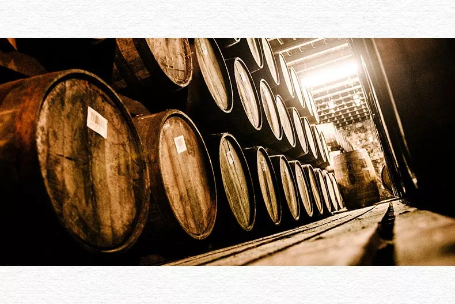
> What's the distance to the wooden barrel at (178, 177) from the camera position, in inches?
63.9
